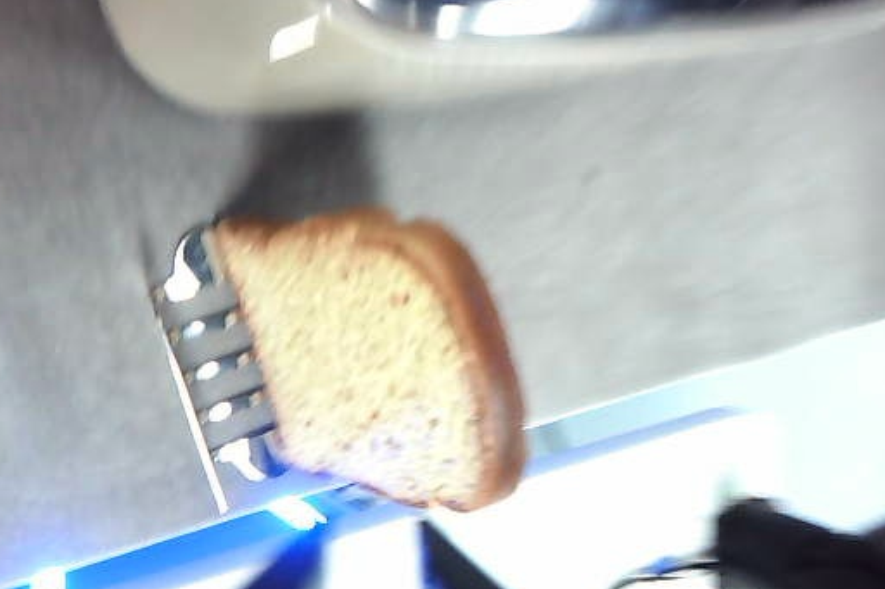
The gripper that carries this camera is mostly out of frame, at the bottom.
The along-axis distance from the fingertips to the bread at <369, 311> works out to 150 millimetres.
